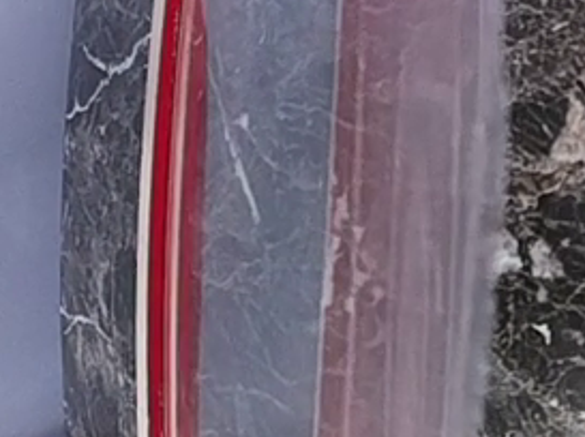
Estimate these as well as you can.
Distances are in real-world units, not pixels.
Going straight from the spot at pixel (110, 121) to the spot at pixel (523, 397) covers 0.364 metres.
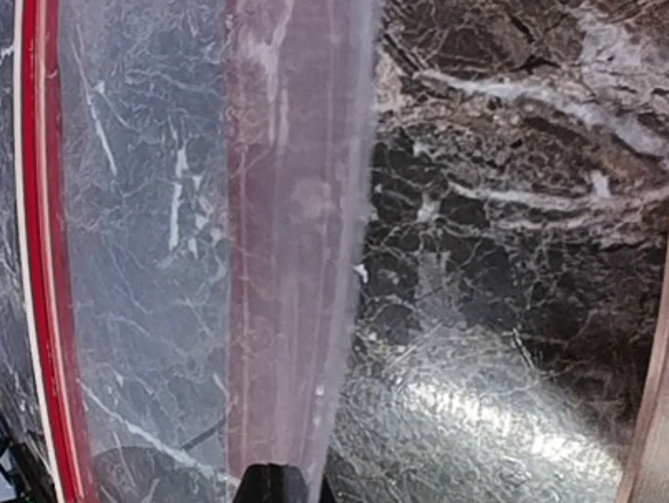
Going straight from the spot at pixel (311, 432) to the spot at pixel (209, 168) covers 0.087 metres.
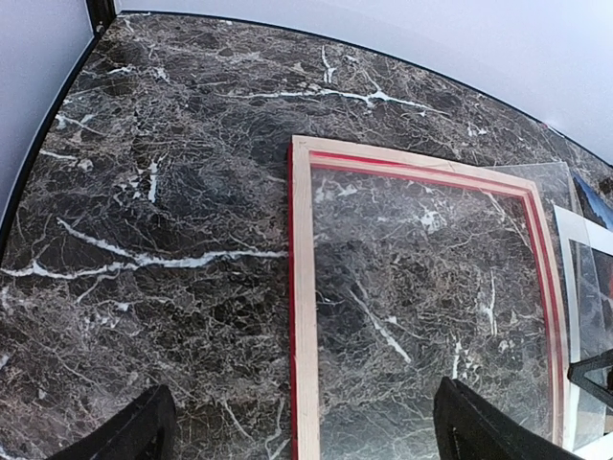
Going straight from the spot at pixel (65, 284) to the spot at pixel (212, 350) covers 0.131 metres.
